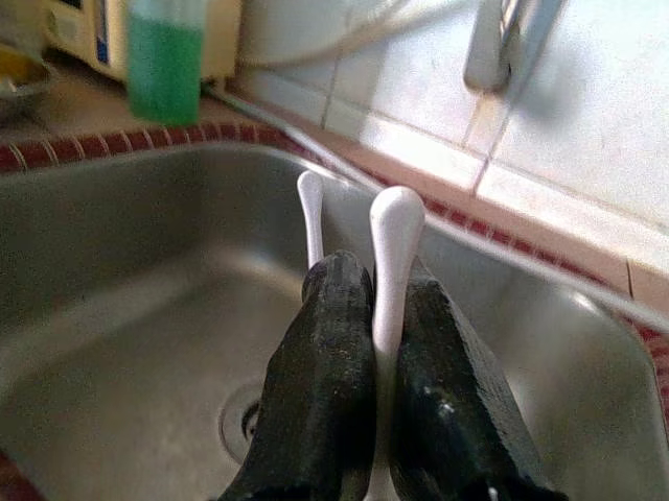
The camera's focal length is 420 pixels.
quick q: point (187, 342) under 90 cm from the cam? Yes.
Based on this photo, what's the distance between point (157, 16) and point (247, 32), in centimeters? Looks like 18.6 cm.
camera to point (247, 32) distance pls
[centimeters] Close to 49.8 cm.
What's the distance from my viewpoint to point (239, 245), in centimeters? Roughly 45.0 cm from the viewpoint.
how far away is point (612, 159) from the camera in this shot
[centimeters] That's 36.0 cm.
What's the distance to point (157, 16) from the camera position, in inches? I'd estimate 13.0 in.
